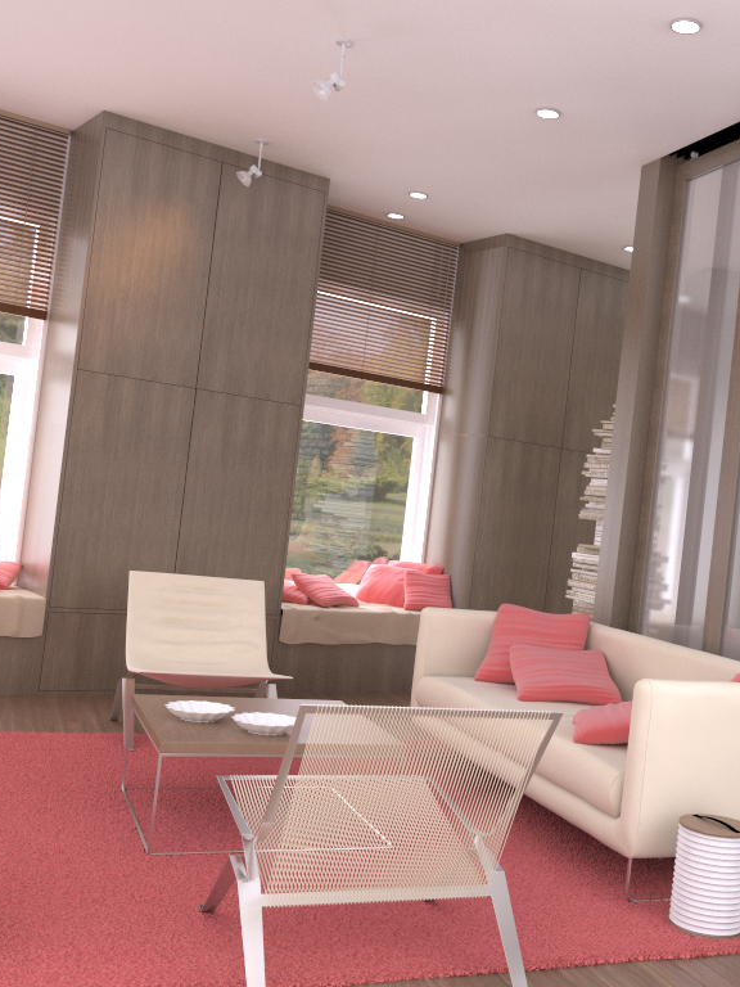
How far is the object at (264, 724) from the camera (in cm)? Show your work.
Edge pixels: (232, 719), (296, 719)
Actual span ≈ 22.9 cm
Apparent span = 296 − 232 = 64 px
Focal length ≈ 1140 px
Depth = focal length × actual span ÷ apparent span = 1140 × 22.9 ÷ 64 = 407.9 cm
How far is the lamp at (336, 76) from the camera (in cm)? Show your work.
Edge pixels: (353, 42), (320, 99)
Actual span ≈ 28.9 cm
Apparent span = √((353 − 320)² + (99 − 42)²) = 66 px
Depth = focal length × actual span ÷ apparent span = 1140 × 28.9 ÷ 66 = 499.2 cm
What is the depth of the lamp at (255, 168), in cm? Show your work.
Edge pixels: (267, 140), (242, 184)
Actual span ≈ 28.9 cm
Apparent span = √((267 − 242)² + (184 − 140)²) = 51 px
Depth = focal length × actual span ÷ apparent span = 1140 × 28.9 ÷ 51 = 646.0 cm
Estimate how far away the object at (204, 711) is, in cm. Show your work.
Edge pixels: (165, 707), (235, 710)
Actual span ≈ 25.6 cm
Apparent span = √((235 − 165)² + (710 − 707)²) = 70 px
Depth = focal length × actual span ÷ apparent span = 1140 × 25.6 ÷ 70 = 416.9 cm
